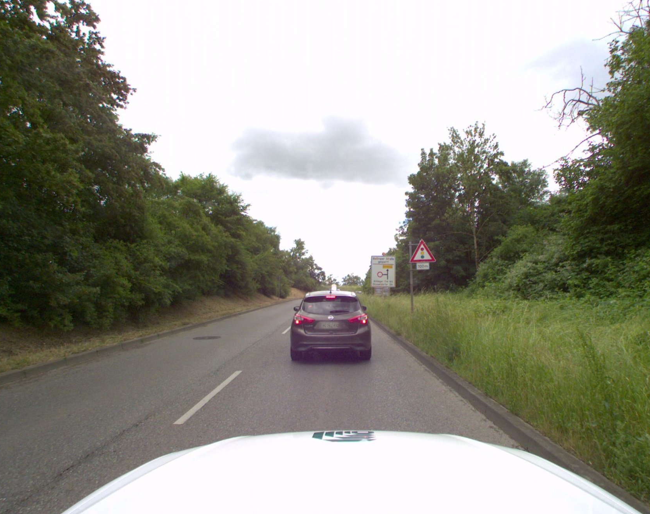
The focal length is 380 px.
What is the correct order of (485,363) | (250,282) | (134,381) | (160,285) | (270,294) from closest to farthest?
(485,363), (134,381), (160,285), (250,282), (270,294)

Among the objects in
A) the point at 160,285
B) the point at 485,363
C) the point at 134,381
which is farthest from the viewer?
the point at 160,285

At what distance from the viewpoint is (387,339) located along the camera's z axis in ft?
37.4

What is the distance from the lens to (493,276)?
2285 centimetres

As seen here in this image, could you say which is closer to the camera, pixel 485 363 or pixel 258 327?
pixel 485 363

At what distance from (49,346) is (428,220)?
2766 centimetres

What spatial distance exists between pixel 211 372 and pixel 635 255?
15.9m

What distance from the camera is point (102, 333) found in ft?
37.8

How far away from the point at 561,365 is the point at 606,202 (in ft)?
43.4

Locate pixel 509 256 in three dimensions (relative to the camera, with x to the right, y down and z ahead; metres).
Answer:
(11.93, 0.03, 24.03)

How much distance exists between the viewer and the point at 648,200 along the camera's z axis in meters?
12.9

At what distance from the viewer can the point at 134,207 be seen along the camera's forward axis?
52.4ft

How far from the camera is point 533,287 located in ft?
52.4

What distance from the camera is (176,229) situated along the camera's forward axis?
661 inches

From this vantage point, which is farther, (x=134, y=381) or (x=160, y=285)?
(x=160, y=285)

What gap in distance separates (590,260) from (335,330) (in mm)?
11583

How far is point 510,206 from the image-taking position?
3156cm

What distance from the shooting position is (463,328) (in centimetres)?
737

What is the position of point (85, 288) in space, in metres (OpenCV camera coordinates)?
(-6.60, 0.89, 10.62)

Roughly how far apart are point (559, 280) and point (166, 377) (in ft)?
49.0

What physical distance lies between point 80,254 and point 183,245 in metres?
5.65

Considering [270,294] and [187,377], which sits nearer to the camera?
[187,377]

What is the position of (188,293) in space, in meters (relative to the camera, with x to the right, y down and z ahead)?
(-6.94, 1.89, 19.46)
